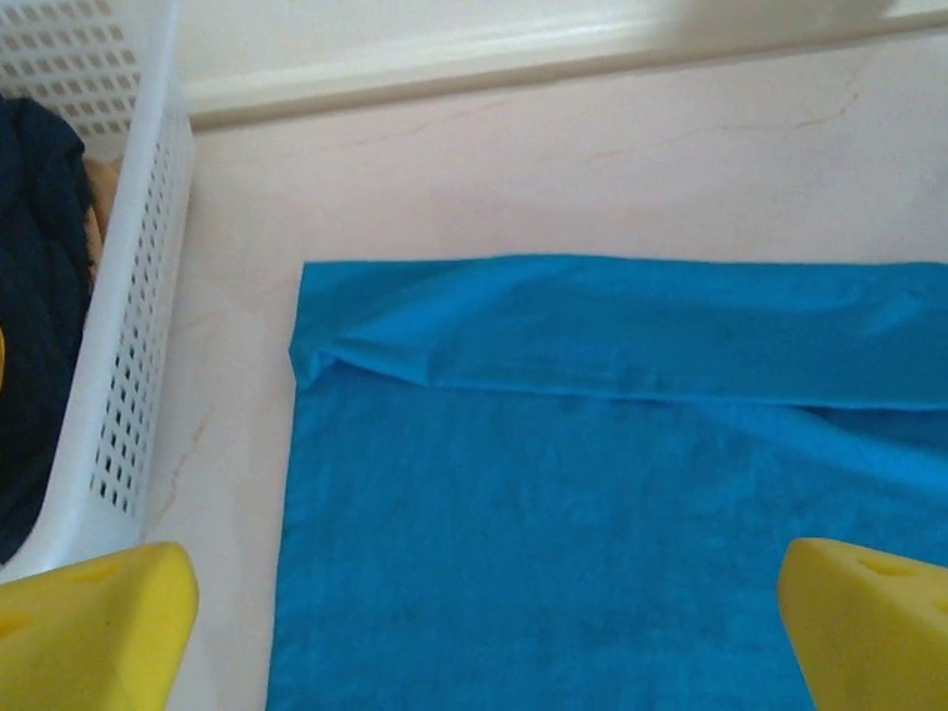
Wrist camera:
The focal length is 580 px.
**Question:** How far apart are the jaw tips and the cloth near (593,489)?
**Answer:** Roughly 20.1 cm.

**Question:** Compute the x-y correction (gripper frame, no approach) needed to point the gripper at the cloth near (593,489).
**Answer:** 5.5 cm to the right, then 11.0 cm down.

